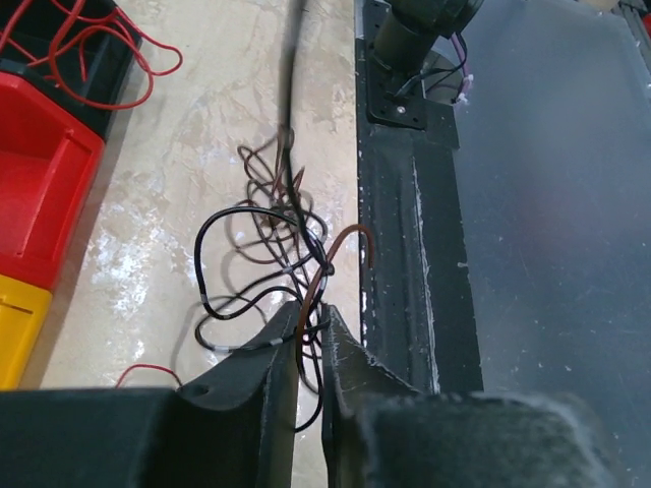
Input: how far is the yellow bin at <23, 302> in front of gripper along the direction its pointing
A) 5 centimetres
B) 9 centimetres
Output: A)
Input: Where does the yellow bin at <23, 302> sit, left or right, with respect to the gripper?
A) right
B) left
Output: B)
